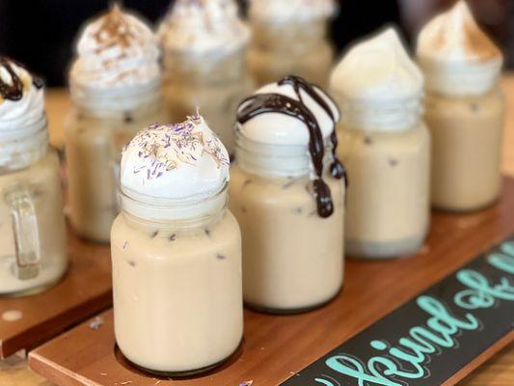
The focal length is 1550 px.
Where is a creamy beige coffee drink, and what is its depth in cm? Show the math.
Position in the image: (176, 253)
Opposite edges: (175, 125), (178, 372)
Size in pixels = √((178 - 175)² + (372 - 125)²) = 247 px
True size ≈ 11.8 cm
Distance = focal length · true size / size in pixels = 1550 · 11.8 / 247 = 74.0 cm
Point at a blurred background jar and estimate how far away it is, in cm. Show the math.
Position in the image: (108, 114)
Opposite edges: (85, 237), (125, 12)
Size in pixels = √((125 - 85)² + (237 - 12)²) = 229 px
True size ≈ 12.8 cm
Distance = focal length · true size / size in pixels = 1550 · 12.8 / 229 = 86.6 cm
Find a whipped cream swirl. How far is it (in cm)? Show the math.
Position in the image: (175, 162)
Opposite edges: (121, 168), (228, 155)
Size in pixels = √((228 - 121)² + (168 - 155)²) = 108 px
True size ≈ 5.0 cm
Distance = focal length · true size / size in pixels = 1550 · 5.0 / 108 = 71.8 cm
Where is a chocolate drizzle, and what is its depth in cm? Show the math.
Position in the image: (311, 124)
Opposite edges: (278, 83), (333, 211)
Size in pixels = √((333 - 278)² + (211 - 83)²) = 139 px
True size ≈ 7.1 cm
Distance = focal length · true size / size in pixels = 1550 · 7.1 / 139 = 79.2 cm
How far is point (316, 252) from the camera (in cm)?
80.3
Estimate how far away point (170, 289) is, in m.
0.737
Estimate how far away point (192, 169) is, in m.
0.723
